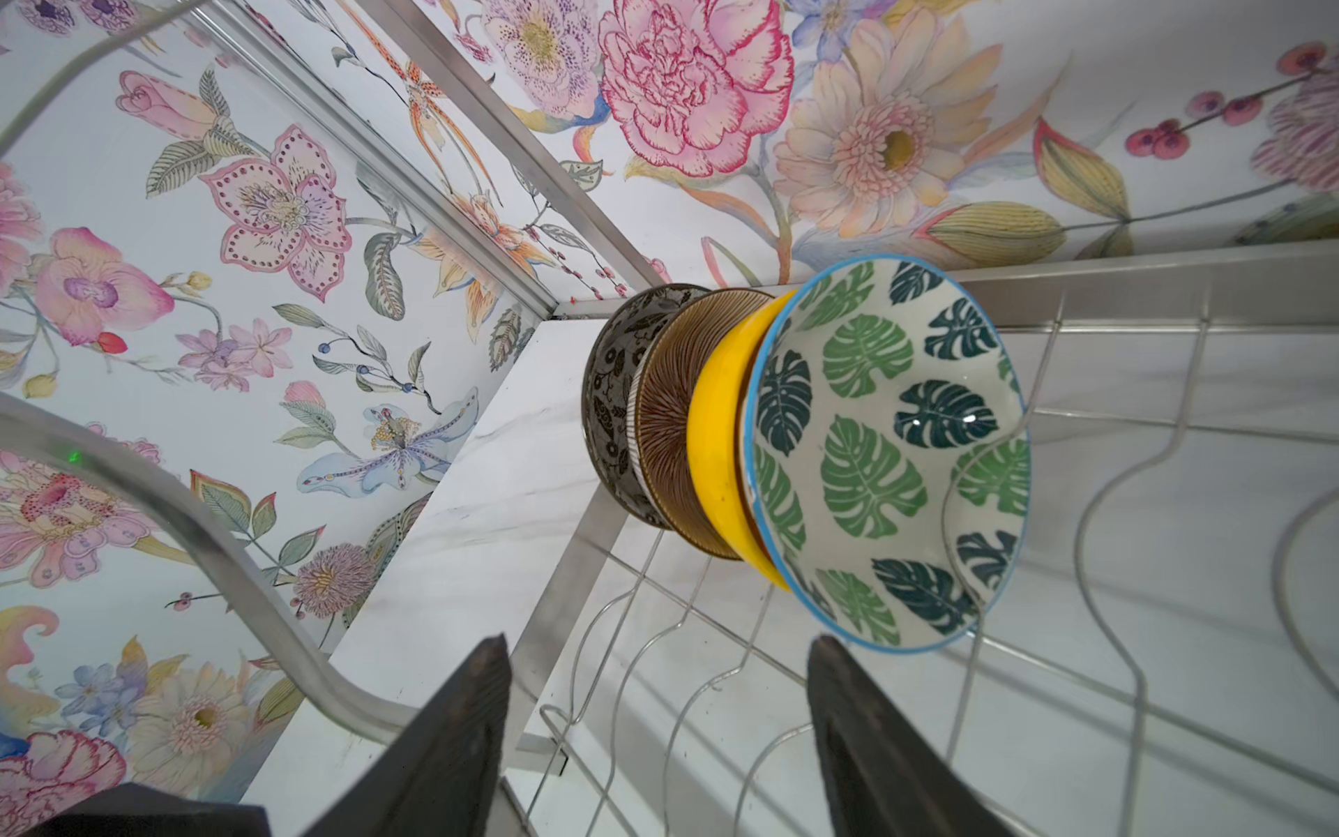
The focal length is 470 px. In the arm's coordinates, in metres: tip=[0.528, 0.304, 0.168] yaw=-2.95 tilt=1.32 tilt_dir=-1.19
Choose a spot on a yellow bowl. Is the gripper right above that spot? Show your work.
Yellow bowl: at (722, 381)
Going straight down, the gripper lands at: (894, 783)
Offset right in the picture ~ 0.016 m, ignoring height (the point only appears left of the landing spot because of the viewpoint)
Offset up in the picture ~ 0.086 m
Picture right, in the arm's axes = (cos(yaw), sin(yaw)) = (cos(-2.95), sin(-2.95)) = (-0.982, -0.190)
Picture up, in the arm's axes = (-sin(yaw), cos(yaw)) = (0.190, -0.982)
Move = offset right * picture right + offset up * picture up = 0.016 * (-0.982, -0.190) + 0.086 * (0.190, -0.982) = (0.001, -0.087) m
Goal = tip + move = (0.528, 0.304) + (0.001, -0.087) = (0.529, 0.217) m
Length of the move = sqrt(0.001**2 + (-0.087)**2) = 0.087 m
Lined up (within 0.02 m)? 0.087 >= 0.02, so no
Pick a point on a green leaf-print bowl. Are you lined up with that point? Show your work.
Green leaf-print bowl: at (881, 396)
Going straight down, the gripper lands at: (894, 783)
Offset right in the picture ~ 0.054 m, ignoring height (the point only appears left of the landing spot because of the viewpoint)
Offset up in the picture ~ 0.112 m
Picture right, in the arm's axes = (cos(yaw), sin(yaw)) = (cos(-2.95), sin(-2.95)) = (-0.982, -0.190)
Picture up, in the arm's axes = (-sin(yaw), cos(yaw)) = (0.190, -0.982)
Move = offset right * picture right + offset up * picture up = 0.054 * (-0.982, -0.190) + 0.112 * (0.190, -0.982) = (-0.032, -0.120) m
Goal = tip + move = (0.528, 0.304) + (-0.032, -0.120) = (0.496, 0.184) m
Length of the move = sqrt((-0.032)**2 + (-0.120)**2) = 0.124 m
Lined up (within 0.02 m)? 0.124 >= 0.02, so no
